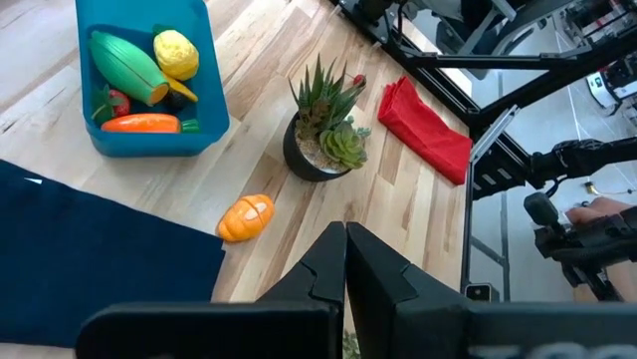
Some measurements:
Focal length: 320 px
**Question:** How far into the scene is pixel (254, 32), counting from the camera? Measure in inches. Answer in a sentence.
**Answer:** Pixel (254, 32) lies at roughly 19.6 in from the camera.

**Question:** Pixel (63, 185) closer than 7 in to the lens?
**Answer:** Nope.

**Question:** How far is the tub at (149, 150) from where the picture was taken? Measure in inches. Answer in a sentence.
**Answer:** The camera sees the tub at (149, 150) at a depth of 12.7 in.

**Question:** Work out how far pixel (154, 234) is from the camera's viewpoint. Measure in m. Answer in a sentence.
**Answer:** Along the camera's viewing axis, pixel (154, 234) is 0.313 m out.

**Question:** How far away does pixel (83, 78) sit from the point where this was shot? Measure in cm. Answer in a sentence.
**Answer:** Measured from the camera, pixel (83, 78) is 27.9 cm away.

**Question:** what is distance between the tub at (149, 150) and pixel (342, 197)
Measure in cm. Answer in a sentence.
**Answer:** The straight-line distance between the tub at (149, 150) and pixel (342, 197) is 26.4 cm.

